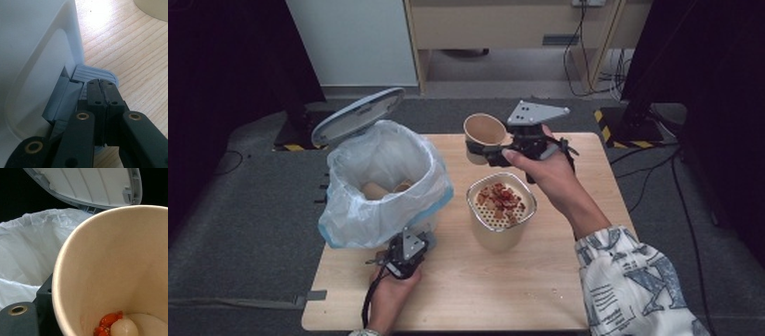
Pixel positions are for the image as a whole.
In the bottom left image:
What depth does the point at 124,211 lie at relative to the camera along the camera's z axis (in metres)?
0.096

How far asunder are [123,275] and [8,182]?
125.3 centimetres

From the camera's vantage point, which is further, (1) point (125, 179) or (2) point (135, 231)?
(1) point (125, 179)

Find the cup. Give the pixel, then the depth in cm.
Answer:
(156, 289), 13.6 cm

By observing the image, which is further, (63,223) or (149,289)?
(63,223)

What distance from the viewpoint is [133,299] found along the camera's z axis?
0.153 metres

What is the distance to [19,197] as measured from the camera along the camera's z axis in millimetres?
1294

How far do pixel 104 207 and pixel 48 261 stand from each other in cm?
15.2

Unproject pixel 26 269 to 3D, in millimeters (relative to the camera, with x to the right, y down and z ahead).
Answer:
(-93, 30, 363)

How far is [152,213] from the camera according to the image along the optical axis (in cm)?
9.7

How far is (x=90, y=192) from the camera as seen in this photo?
331 millimetres

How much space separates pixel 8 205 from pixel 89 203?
106.4cm

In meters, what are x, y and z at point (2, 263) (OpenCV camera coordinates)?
(-0.111, 0.016, 0.309)

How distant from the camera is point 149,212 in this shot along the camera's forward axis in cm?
9.7

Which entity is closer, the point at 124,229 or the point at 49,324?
the point at 49,324

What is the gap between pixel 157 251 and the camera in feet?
0.376

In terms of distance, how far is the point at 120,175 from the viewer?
0.259m

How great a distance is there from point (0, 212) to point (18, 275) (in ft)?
3.546
